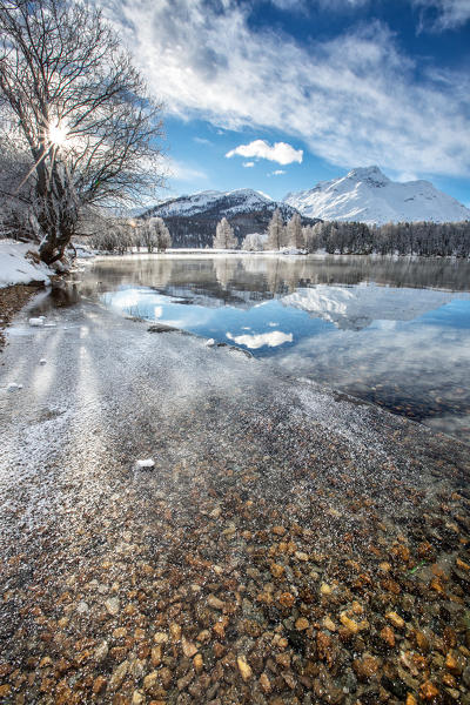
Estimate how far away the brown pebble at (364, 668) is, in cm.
202.8
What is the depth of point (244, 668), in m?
1.996
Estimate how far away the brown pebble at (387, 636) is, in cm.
219.9
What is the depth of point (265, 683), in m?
1.926
